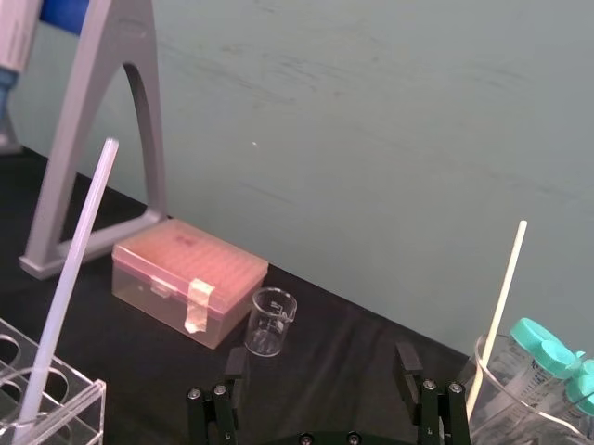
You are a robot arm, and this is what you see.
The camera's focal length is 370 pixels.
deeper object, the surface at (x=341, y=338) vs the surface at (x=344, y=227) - the surface at (x=344, y=227)
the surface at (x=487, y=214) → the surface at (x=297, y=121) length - 37 centimeters
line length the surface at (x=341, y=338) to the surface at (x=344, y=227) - 36 centimeters
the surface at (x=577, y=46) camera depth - 50 centimeters
